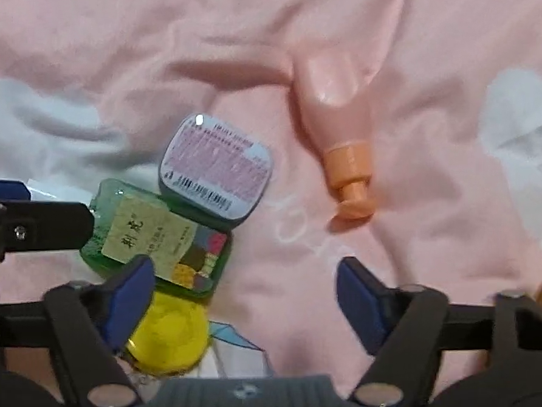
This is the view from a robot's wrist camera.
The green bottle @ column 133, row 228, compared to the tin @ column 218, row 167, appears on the left side in the image.
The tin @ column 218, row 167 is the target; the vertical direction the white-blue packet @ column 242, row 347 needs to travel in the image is up.
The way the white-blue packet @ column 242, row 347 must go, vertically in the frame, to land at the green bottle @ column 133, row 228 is up.
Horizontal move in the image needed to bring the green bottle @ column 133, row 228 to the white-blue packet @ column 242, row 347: right.
